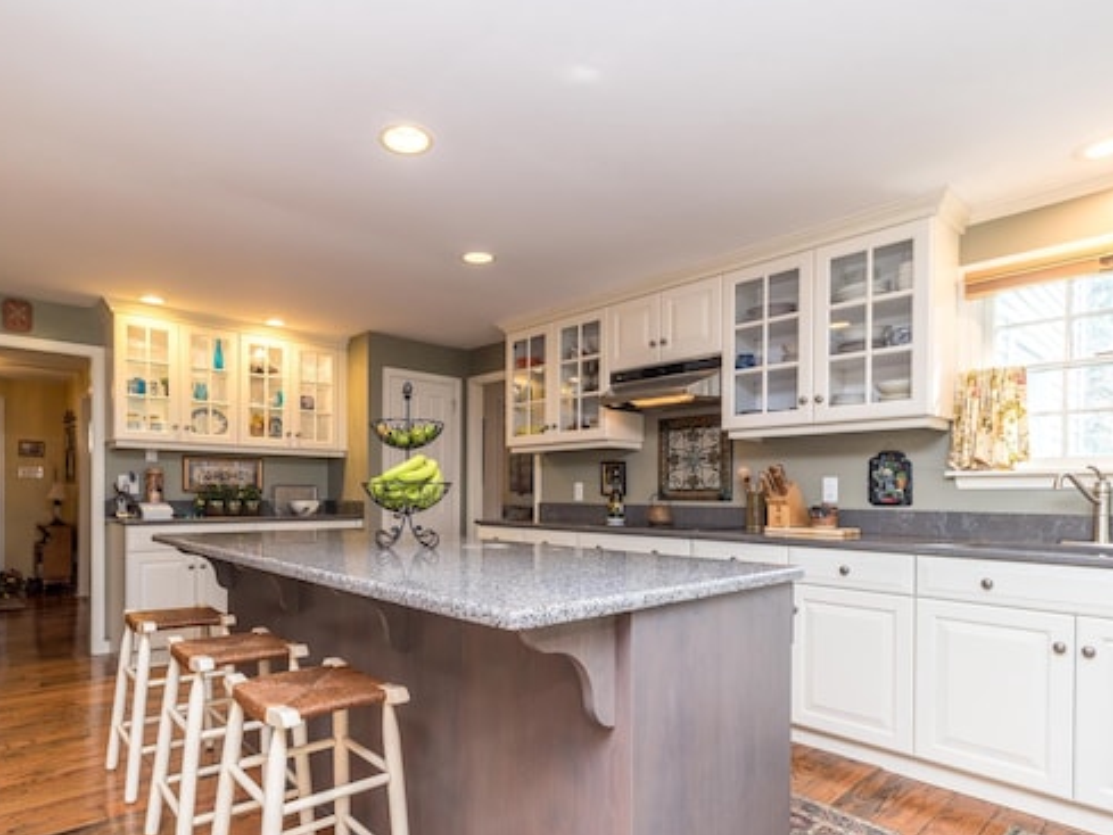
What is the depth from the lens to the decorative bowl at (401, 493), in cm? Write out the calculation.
Opposite edges: (363, 486), (449, 488)
Real span across the view ≈ 25.7 cm
Apparent span = √((449 - 363)² + (488 - 486)²) = 86 px
Focal length ≈ 690 px
Depth = focal length × real span / apparent span = 690 × 25.7 / 86 = 206.2 cm
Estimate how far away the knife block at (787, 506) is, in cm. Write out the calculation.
Opposite edges: (792, 483), (792, 527)
Real span across the view ≈ 21.2 cm
Apparent span = 527 - 483 = 44 px
Depth = focal length × real span / apparent span = 690 × 21.2 / 44 = 332.5 cm
